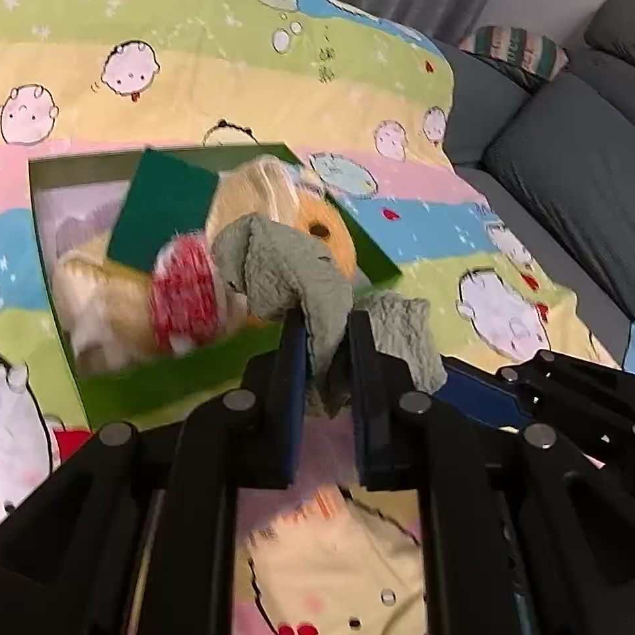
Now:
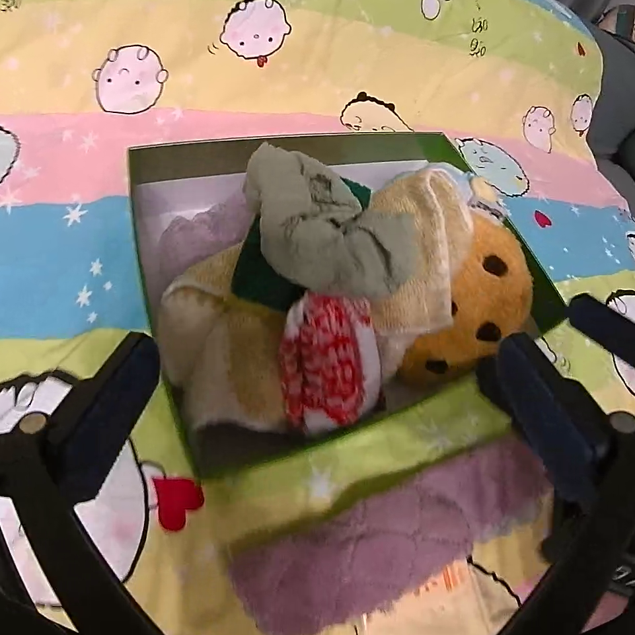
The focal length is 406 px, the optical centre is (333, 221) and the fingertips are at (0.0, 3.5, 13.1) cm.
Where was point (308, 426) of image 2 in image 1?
[175, 351]
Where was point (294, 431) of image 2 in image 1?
[164, 357]
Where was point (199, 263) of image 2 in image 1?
[85, 244]
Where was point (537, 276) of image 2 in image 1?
[364, 242]
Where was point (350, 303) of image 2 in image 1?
[206, 249]
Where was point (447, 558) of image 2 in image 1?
[316, 485]
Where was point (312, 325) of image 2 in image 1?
[180, 263]
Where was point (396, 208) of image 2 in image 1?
[238, 190]
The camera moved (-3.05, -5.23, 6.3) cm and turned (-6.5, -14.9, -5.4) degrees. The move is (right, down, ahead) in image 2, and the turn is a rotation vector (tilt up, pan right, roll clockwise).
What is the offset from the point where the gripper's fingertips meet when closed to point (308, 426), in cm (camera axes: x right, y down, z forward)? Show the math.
In image 1: (175, 351)
Lens distortion: large, but it has little effect on this depth
Without the rotation = (175, 351) rotated by (6.5, 14.9, 5.4) degrees = (282, 286)
Parallax in y = 286 − 426 = -140 px
Pixels from centre = 286 − 221 = 65 px
Depth = (focal length × move down − pixels from centre × move ahead) ÷ parallax = (406 × (-5.23) − 65 × 6.3) ÷ (-140) = (-2123.38 − 409.5) ÷ (-140) = -2532.88 ÷ (-140) = 18.1 cm
Right of the camera ≈ -1.2 cm
Down from the camera ≈ 10.1 cm
Offset = (right, down, depth) − fingertips = (-1.2, 10.1, 18.1) − (0.0, 3.5, 13.1) = (-1.2, 6.6, 5.0) cm
Would the fingertips close on that exact spot? no
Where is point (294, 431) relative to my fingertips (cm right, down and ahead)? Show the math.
In image 1: (164, 357)
Lens distortion: large, but it has little effect on this depth
Without the rotation = (164, 357) rotated by (6.5, 14.9, 5.4) degrees = (272, 290)
Parallax in y = 290 − 431 = -141 px
Pixels from centre = 290 − 221 = 69 px
Depth = (focal length × move down − pixels from centre × move ahead) ÷ parallax = (406 × (-5.23) − 69 × 6.3) ÷ (-141) = (-2123.38 − 434.7) ÷ (-141) = -2558.08 ÷ (-141) = 18.1 cm
Right of the camera ≈ -1.9 cm
Down from the camera ≈ 10.3 cm
Offset = (right, down, depth) − fingertips = (-1.9, 10.3, 18.1) − (0.0, 3.5, 13.1) = (-1.9, 6.8, 5.0) cm
Would the fingertips close on that exact spot? no
